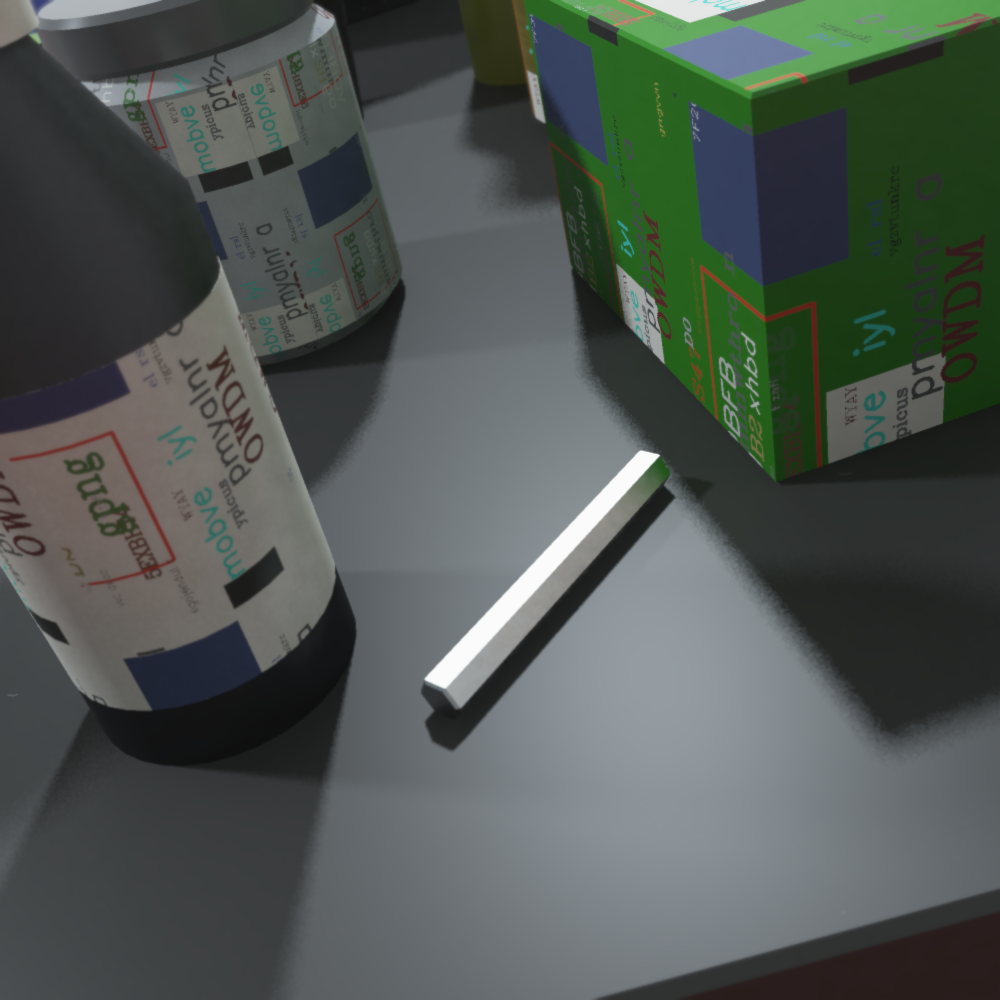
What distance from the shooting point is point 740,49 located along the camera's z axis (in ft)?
0.662

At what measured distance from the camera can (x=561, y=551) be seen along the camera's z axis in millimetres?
212

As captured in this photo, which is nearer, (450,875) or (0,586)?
(450,875)

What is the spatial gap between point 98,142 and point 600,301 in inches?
7.06

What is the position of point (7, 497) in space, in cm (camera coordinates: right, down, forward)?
(-7.4, 0.0, 16.3)

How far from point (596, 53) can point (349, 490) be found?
0.377 ft

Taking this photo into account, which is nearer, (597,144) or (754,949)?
(754,949)

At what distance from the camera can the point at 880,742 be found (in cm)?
17.2

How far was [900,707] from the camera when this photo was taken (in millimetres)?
176

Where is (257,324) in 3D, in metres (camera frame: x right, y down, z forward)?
(-0.068, -0.049, 0.307)

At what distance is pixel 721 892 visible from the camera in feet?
0.514

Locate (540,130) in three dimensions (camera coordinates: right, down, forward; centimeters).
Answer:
(1.6, -14.9, 44.0)

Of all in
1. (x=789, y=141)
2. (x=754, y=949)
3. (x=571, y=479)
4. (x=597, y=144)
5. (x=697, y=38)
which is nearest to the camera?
(x=754, y=949)

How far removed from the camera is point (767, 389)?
216 mm

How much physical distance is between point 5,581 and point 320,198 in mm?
128

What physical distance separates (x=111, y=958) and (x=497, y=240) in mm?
254

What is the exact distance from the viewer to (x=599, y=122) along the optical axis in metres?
0.261

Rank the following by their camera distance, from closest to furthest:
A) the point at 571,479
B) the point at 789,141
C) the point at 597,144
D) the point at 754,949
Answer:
the point at 754,949 < the point at 789,141 < the point at 571,479 < the point at 597,144

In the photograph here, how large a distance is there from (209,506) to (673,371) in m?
0.135

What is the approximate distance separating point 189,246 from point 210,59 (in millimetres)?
133

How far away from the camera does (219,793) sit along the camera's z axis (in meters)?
0.191

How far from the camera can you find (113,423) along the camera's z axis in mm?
158

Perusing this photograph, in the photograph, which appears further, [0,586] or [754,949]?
[0,586]
